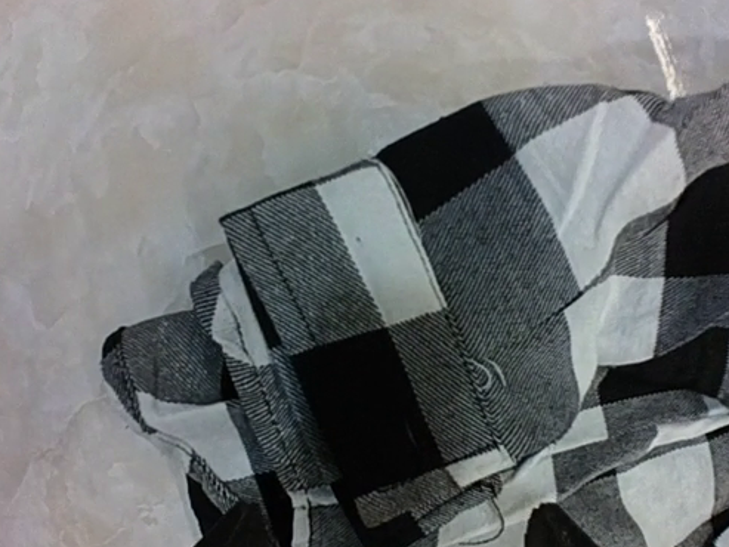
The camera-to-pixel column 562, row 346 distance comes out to 130 mm.
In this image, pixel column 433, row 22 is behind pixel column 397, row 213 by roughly 33 mm.
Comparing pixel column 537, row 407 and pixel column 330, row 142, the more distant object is pixel column 330, row 142.
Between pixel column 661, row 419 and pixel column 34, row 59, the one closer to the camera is pixel column 661, row 419.
